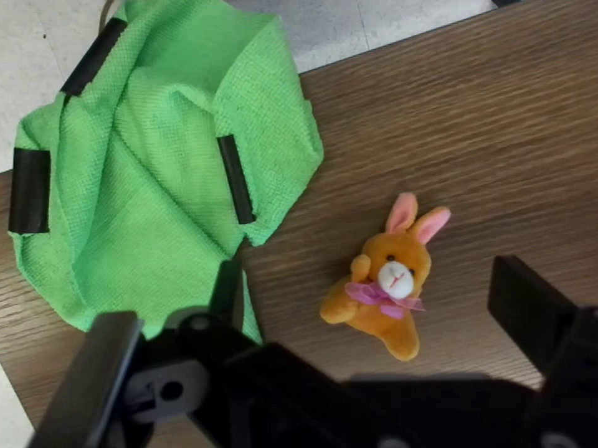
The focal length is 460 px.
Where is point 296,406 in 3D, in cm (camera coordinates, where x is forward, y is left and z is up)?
(7.9, 0.1, -3.2)

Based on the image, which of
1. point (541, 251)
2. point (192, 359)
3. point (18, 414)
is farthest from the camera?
point (18, 414)

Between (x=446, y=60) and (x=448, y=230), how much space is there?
0.317ft

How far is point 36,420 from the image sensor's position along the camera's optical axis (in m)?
0.320

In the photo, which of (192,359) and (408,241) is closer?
(192,359)

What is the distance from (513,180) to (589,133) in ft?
0.154

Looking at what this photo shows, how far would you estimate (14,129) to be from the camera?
1010 millimetres

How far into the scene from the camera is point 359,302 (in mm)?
251

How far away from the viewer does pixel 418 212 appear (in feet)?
0.891

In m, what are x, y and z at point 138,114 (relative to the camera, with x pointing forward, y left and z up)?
(0.252, 0.089, 0.061)

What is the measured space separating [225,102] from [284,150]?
4.0cm

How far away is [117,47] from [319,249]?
6.47 inches

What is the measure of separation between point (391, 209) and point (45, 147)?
0.672 feet

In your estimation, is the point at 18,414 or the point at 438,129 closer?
the point at 438,129

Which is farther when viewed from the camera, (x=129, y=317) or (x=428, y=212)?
(x=428, y=212)

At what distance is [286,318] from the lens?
29.3 cm

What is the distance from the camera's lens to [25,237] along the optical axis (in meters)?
0.274

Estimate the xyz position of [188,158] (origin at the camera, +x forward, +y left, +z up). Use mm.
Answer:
(262, 64, 38)

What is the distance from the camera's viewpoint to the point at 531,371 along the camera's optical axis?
0.296 m

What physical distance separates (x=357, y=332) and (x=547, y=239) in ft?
0.418

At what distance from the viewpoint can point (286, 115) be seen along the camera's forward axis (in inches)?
9.54

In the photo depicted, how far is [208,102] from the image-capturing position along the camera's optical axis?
0.241 metres

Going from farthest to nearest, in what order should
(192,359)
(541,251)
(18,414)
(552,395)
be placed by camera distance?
(18,414)
(541,251)
(192,359)
(552,395)
